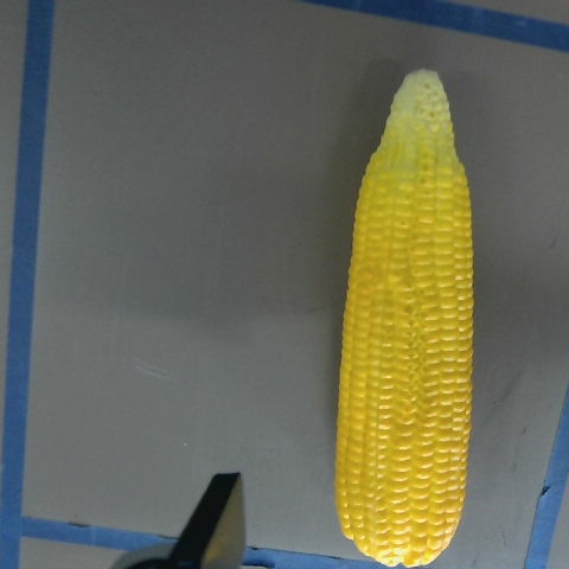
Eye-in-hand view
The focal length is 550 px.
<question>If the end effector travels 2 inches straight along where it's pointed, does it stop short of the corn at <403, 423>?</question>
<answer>no</answer>
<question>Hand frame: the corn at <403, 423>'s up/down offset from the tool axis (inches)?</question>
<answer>up by 0.2 inches</answer>
